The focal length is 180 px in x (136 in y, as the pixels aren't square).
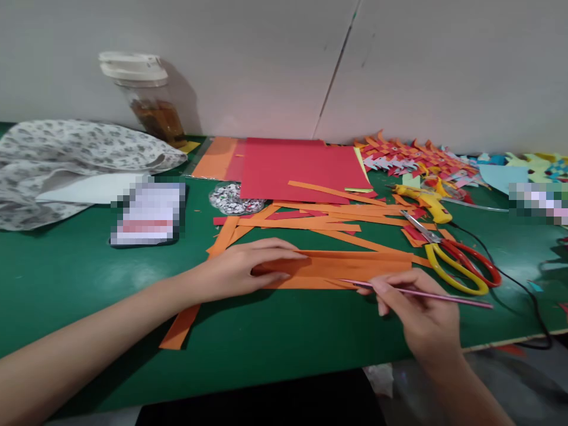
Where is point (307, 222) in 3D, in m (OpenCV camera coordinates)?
(0.042, 0.022, 0.315)

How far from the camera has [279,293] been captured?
22.9cm

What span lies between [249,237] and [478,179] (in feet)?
2.13

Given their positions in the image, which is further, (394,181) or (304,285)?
(394,181)

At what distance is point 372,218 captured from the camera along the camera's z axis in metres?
0.34

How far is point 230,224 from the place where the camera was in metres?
0.29

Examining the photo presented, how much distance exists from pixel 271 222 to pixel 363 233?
0.16 m

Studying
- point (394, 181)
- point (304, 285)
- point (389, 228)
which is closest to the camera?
point (304, 285)

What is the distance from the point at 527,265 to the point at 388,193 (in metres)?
0.28

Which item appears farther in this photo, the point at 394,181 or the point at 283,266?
the point at 394,181

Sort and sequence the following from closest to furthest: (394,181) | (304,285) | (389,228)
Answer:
(304,285) → (389,228) → (394,181)

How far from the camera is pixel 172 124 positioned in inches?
15.63

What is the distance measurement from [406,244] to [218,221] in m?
0.32

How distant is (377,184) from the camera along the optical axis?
0.43m

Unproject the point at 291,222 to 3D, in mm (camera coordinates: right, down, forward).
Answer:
(14, 21, 311)

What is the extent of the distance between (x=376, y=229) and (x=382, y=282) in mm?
165

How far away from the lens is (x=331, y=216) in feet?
1.09

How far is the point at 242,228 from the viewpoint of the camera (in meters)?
0.29

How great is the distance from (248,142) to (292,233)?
358mm

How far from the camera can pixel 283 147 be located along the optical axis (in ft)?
1.58

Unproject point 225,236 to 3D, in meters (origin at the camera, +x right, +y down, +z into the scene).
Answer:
(-0.088, 0.046, 0.279)

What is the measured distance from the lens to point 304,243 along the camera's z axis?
0.28 m
